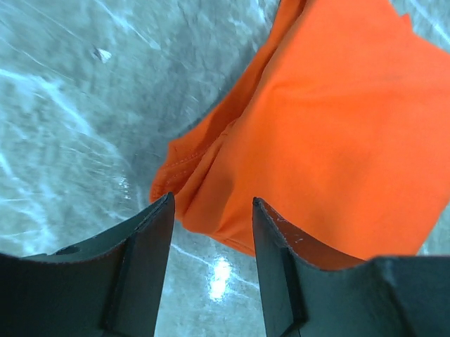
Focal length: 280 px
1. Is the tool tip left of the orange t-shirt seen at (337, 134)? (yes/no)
yes
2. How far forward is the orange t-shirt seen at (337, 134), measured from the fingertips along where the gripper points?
It's 2.5 in.
